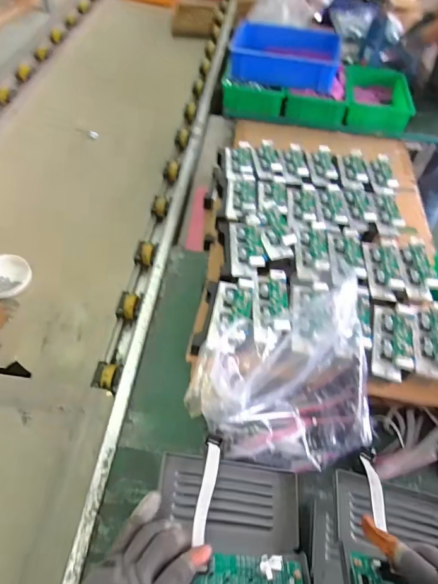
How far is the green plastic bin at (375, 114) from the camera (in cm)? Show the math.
Endpoints: (380, 67), (380, 134)
Real size ≈ 20.0 cm
Apparent size = 134 - 67 = 67 px
Focal length ≈ 400 px
Depth = focal length · real size / apparent size = 400 · 20.0 / 67 = 119.4 cm
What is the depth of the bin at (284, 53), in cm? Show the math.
Endpoints: (229, 49), (340, 64)
Real size ≈ 31.9 cm
Apparent size = √((340 - 229)² + (64 - 49)²) = 112 px
Depth = focal length · real size / apparent size = 400 · 31.9 / 112 = 113.9 cm
